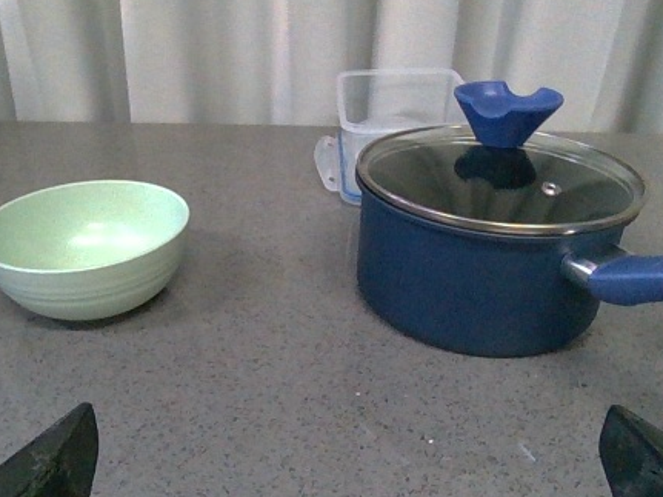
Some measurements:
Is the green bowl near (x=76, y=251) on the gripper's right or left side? Confirmed: left.
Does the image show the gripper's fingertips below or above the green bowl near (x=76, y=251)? In the image, the gripper's fingertips are below the green bowl near (x=76, y=251).
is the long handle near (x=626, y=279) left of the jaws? no
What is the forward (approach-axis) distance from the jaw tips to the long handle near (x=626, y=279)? Roughly 0.180 m ahead of the tips.
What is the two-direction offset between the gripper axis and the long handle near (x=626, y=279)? Shift 0.155 m to the right and 0.076 m down.
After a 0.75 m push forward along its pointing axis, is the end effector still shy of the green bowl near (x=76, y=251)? no
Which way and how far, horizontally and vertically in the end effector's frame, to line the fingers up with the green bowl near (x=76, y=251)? In the gripper frame, pointing the fingers straight at the green bowl near (x=76, y=251) calls for a shift of 0.163 m to the left and 0.134 m down.
